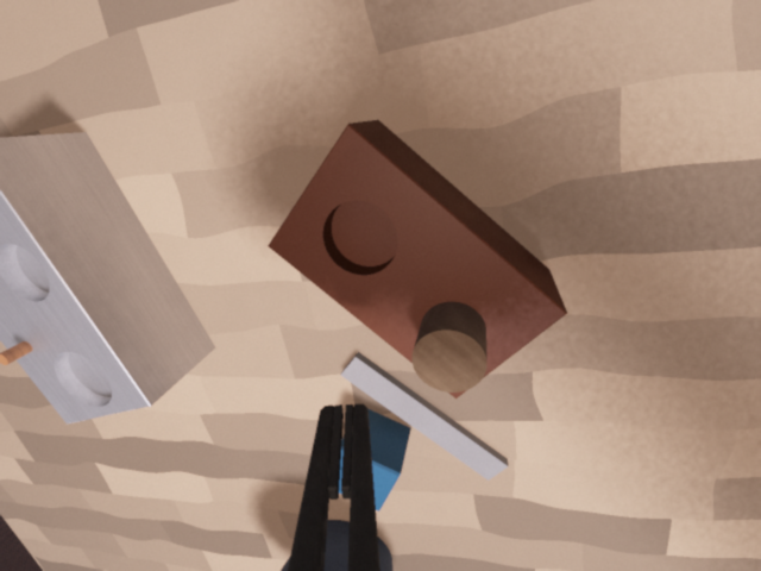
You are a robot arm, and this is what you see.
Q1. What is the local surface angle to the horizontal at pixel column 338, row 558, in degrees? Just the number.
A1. 79

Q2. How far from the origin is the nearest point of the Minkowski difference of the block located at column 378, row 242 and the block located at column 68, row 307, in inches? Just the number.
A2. 3.5

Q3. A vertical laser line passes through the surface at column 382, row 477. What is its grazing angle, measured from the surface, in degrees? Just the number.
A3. 90

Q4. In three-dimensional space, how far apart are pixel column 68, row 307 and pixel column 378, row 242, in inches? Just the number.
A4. 5.4

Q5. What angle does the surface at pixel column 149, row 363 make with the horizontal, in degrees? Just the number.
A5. 90

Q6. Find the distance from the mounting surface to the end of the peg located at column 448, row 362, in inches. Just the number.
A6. 0.8

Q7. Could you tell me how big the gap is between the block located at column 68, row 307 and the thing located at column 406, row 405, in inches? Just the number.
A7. 3.1

